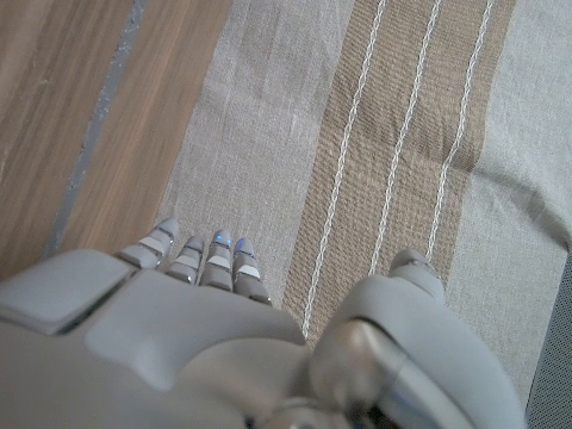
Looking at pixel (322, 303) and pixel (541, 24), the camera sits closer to pixel (322, 303).
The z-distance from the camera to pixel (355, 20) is 21.5 in.
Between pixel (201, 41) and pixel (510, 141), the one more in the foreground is pixel (201, 41).
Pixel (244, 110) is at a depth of 19.5 in.
